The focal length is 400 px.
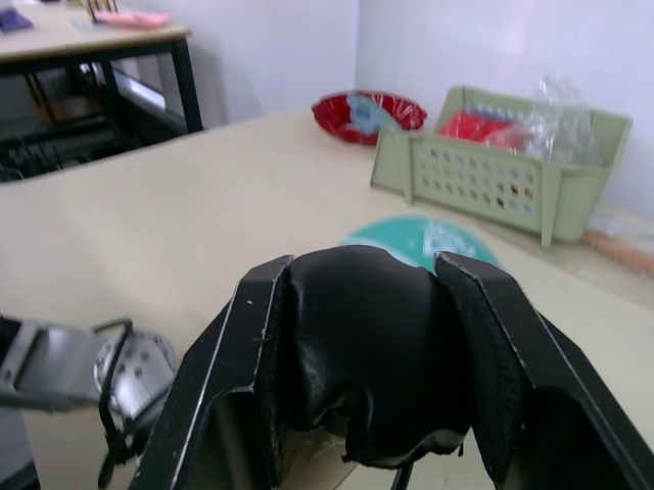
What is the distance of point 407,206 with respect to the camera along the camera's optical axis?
608 millimetres

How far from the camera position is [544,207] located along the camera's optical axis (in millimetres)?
501

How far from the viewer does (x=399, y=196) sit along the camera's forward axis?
24.80 inches

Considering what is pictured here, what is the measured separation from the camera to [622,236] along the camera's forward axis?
525 millimetres

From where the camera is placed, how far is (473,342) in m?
0.071

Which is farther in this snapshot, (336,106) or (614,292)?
(336,106)

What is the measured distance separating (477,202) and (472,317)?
1.724ft

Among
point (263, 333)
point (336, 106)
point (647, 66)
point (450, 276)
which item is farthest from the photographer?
point (336, 106)

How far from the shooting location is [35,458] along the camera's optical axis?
12.60 inches

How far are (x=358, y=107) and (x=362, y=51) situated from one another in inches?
10.37

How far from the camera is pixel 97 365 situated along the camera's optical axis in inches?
11.51

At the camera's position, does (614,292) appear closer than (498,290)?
No

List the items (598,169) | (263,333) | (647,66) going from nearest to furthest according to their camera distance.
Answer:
1. (263,333)
2. (598,169)
3. (647,66)

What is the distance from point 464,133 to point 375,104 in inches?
9.28

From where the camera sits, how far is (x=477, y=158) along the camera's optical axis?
20.88 inches

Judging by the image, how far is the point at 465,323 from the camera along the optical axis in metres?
0.075

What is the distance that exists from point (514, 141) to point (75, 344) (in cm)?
55.3

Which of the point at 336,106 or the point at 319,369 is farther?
the point at 336,106

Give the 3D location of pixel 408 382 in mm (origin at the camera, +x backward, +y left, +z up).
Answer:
(-68, -14, -24)

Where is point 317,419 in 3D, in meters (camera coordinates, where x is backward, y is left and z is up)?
(-0.065, 0.001, -0.029)

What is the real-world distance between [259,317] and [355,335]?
1.7cm

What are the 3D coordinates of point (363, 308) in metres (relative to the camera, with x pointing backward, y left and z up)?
(-0.074, -0.007, -0.013)

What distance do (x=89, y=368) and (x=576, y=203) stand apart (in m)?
0.539
